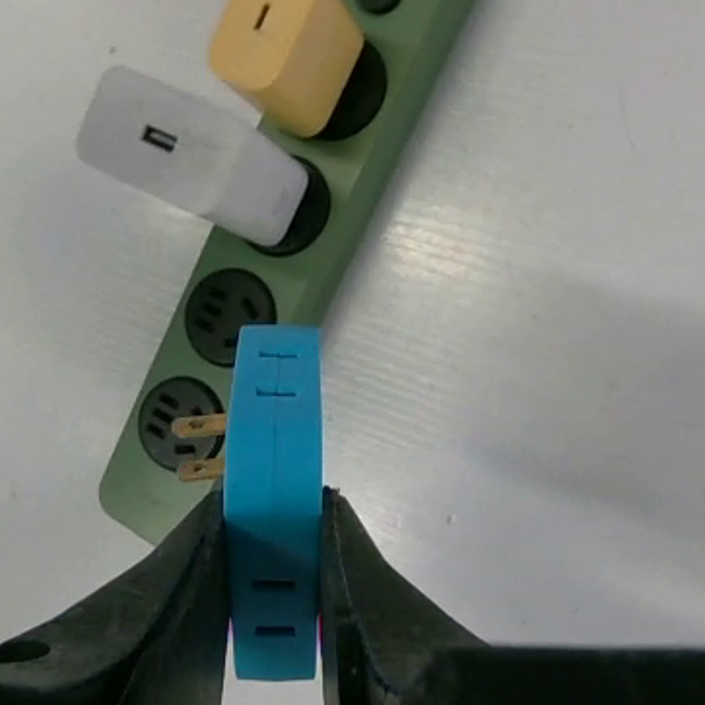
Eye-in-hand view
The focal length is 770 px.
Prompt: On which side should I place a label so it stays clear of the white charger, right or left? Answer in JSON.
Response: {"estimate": "right"}

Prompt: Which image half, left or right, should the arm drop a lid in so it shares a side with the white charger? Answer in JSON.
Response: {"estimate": "left"}

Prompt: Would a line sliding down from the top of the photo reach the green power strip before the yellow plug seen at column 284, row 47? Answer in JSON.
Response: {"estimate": "no"}

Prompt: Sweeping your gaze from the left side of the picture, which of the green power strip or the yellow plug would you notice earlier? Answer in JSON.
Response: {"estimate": "the green power strip"}

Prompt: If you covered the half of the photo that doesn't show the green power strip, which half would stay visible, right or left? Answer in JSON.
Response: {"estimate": "left"}

